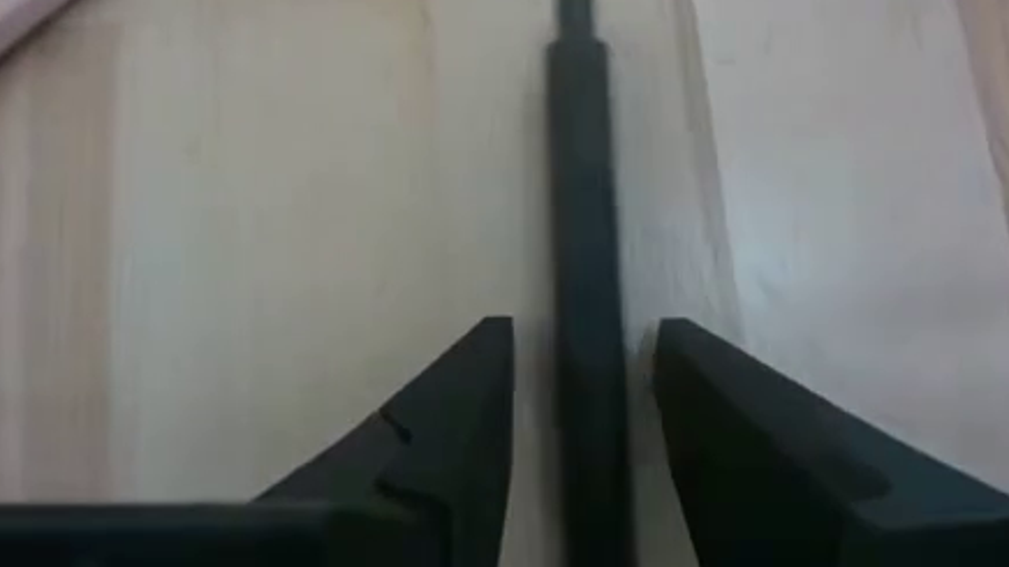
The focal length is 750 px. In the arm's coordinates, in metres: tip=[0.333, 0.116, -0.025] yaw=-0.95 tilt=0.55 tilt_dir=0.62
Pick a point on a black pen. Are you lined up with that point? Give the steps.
Black pen: pixel (582, 239)
Where the gripper would land: (588, 348)
Error right in the image ~ -0.002 m
Error up in the image ~ 0.014 m
Image right, in the arm's axes = (cos(yaw), sin(yaw)) = (cos(-0.95), sin(-0.95)) = (0.582, -0.813)
Image up, in the arm's axes = (-sin(yaw), cos(yaw)) = (0.813, 0.582)
Move = error right * image right + error up * image up = -0.002 * (0.582, -0.813) + 0.014 * (0.813, 0.582) = (0.010, 0.010) m
Target = tip + move = (0.333, 0.116) + (0.010, 0.010) = (0.343, 0.126) m
Distance to move = sqrt(0.010**2 + 0.010**2) = 0.014 m
Lined up (within 0.02 m)? 0.014 < 0.02, so yes
